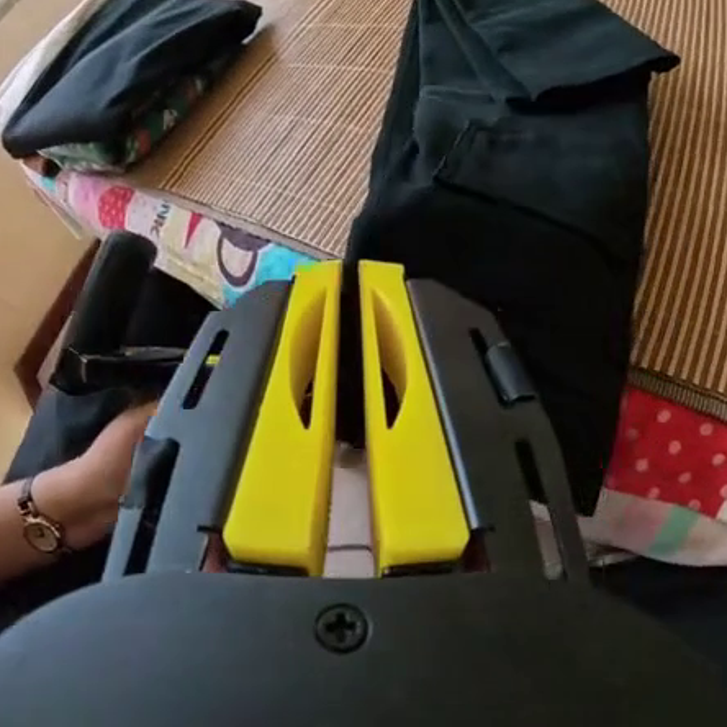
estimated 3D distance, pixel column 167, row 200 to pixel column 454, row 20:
16.0 inches
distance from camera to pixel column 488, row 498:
2.7 inches
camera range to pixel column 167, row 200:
20.4 inches
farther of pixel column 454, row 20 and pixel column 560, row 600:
pixel column 454, row 20
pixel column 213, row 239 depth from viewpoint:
18.2 inches
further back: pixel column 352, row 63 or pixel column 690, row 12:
pixel column 352, row 63
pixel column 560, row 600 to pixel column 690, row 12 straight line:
22.4 inches
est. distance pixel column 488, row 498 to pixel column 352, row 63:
22.2 inches
